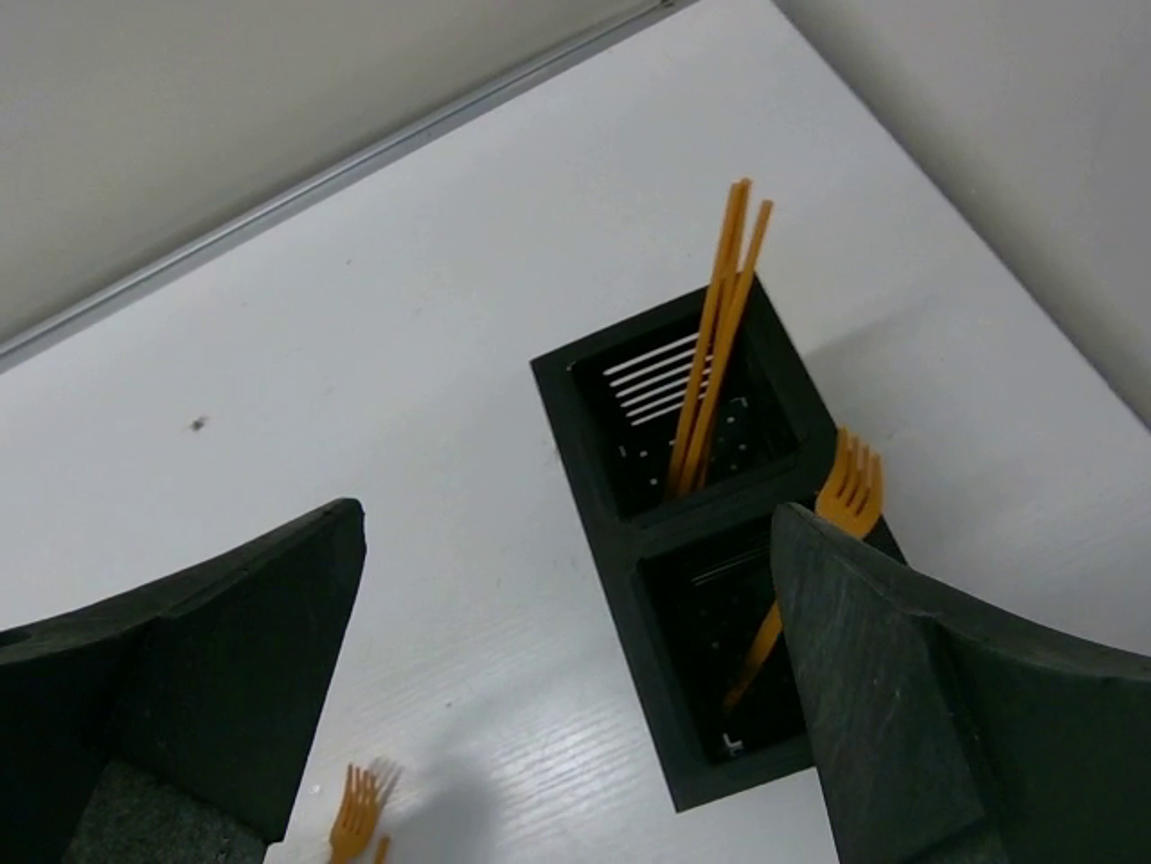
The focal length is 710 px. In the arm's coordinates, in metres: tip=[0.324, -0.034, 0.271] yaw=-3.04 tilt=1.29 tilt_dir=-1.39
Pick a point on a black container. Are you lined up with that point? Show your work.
Black container: at (669, 629)
Spot straight below the gripper: (672, 615)
Gap right in the picture ≈ -0.001 m
Gap up in the picture ≈ -0.005 m
Picture right, in the arm's axes = (cos(yaw), sin(yaw)) = (cos(-3.04), sin(-3.04)) = (-0.995, -0.101)
Picture up, in the arm's axes = (-sin(yaw), cos(yaw)) = (0.101, -0.995)
Move = gap right × picture right + gap up × picture up = -0.001 × (-0.995, -0.101) + (-0.005) × (0.101, -0.995) = (0.000, 0.005) m
Target = tip + move = (0.324, -0.034) + (0.000, 0.005) = (0.324, -0.029) m
Length of the move = √(0.000² + 0.005²) = 0.005 m
Lined up (within 0.02 m)? 0.005 < 0.02, so yes
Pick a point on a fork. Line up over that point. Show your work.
Fork: at (369, 783)
Spot straight below the gripper: (672, 615)
Gap right in the picture ≈ -0.191 m
Gap up in the picture ≈ -0.069 m
Picture right, in the arm's axes = (cos(yaw), sin(yaw)) = (cos(-3.04), sin(-3.04)) = (-0.995, -0.101)
Picture up, in the arm's axes = (-sin(yaw), cos(yaw)) = (0.101, -0.995)
Move = gap right × picture right + gap up × picture up = -0.191 × (-0.995, -0.101) + (-0.069) × (0.101, -0.995) = (0.183, 0.088) m
Target = tip + move = (0.324, -0.034) + (0.183, 0.088) = (0.507, 0.054) m
Length of the move = √(0.183² + 0.088²) = 0.203 m
Lined up already (within 0.02 m)? 0.203 ≥ 0.02, so no
